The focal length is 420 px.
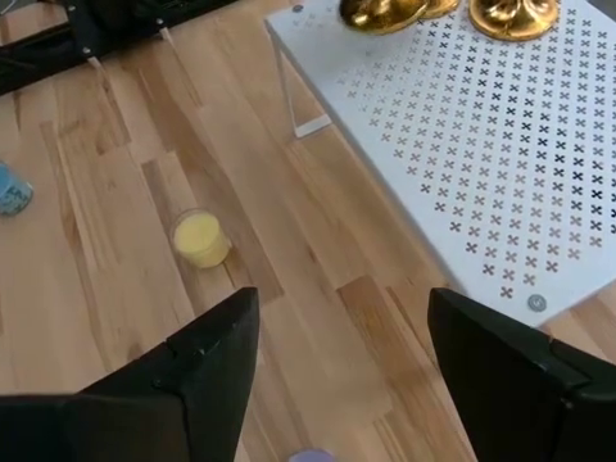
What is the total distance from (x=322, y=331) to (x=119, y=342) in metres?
0.197

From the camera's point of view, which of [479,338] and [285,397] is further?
[285,397]

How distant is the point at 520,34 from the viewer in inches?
12.50

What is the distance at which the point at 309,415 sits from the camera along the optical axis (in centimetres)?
35.6

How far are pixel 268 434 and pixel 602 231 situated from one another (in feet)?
0.958

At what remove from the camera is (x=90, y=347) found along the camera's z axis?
0.401 metres

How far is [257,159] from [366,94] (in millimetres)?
206

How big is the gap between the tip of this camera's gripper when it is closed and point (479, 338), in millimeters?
37

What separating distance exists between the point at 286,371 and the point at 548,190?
256 mm

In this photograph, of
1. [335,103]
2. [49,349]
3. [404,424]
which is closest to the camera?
[335,103]

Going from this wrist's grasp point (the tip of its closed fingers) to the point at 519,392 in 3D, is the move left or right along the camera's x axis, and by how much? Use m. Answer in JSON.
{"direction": "right", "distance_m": 0.024}

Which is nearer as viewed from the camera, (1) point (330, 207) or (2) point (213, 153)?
(1) point (330, 207)

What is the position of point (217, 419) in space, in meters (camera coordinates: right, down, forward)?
(-0.016, 0.033, 0.072)

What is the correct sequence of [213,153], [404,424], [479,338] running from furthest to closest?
[213,153] → [404,424] → [479,338]

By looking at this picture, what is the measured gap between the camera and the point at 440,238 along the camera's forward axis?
0.823ft

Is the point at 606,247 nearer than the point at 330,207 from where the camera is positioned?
Yes

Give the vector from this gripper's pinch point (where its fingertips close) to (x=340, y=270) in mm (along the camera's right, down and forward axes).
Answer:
(22, 20, 305)

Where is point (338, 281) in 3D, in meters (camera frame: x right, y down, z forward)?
(0.030, 0.050, 0.409)

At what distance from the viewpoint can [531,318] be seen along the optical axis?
22.4cm

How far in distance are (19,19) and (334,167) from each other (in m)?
0.585

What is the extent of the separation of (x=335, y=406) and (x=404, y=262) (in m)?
0.151

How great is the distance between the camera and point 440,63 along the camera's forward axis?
31.8 centimetres

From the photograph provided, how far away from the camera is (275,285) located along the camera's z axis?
16.24 inches

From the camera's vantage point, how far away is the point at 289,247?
430mm

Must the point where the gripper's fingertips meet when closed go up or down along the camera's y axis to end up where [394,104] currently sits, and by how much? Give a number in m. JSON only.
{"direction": "up", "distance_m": 0.111}

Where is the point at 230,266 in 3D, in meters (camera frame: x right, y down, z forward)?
(-0.079, 0.036, 0.426)

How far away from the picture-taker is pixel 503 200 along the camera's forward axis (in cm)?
25.9
